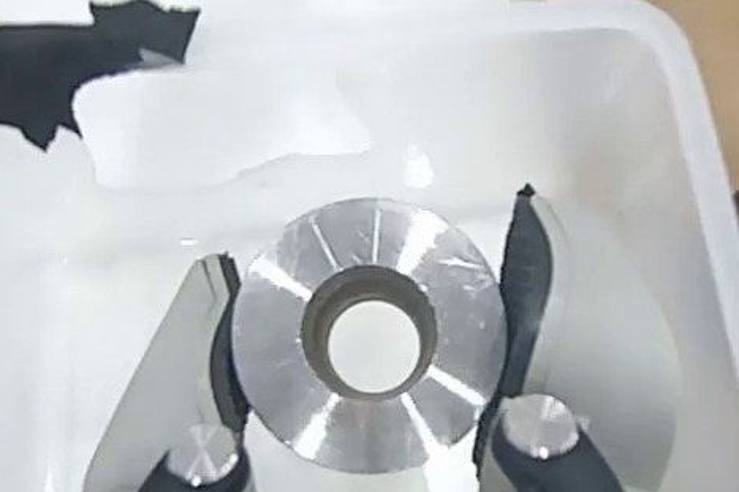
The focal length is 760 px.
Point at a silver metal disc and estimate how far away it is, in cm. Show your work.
Location: (314, 264)
Edges: (368, 198), (368, 472)
Size in pixels = 472 - 198 = 274 px
Real size ~ 3.9 cm
Distance = focal length * real size / size in pixels = 760 * 3.9 / 274 = 10.8 cm
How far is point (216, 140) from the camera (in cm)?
20.5
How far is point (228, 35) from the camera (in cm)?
17.6
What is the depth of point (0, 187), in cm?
21.4
